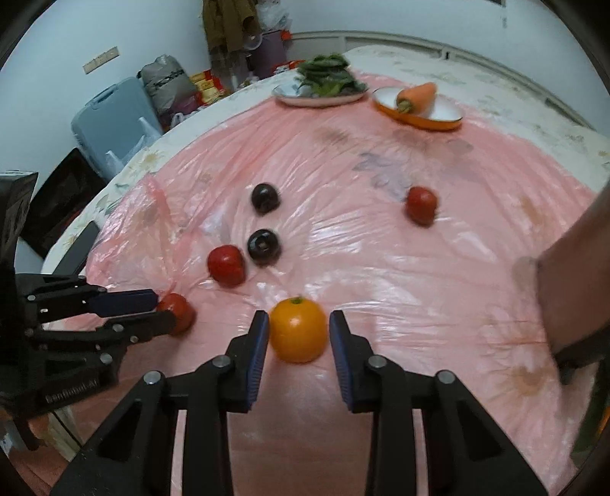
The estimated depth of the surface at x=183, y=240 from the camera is 21.1 cm.
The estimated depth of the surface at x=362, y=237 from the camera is 18.3 cm.
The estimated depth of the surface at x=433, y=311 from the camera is 13.9 cm.
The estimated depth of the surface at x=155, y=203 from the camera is 25.5 cm.
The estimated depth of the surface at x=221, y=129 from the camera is 33.9 cm.
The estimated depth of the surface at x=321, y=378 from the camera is 12.8 cm.
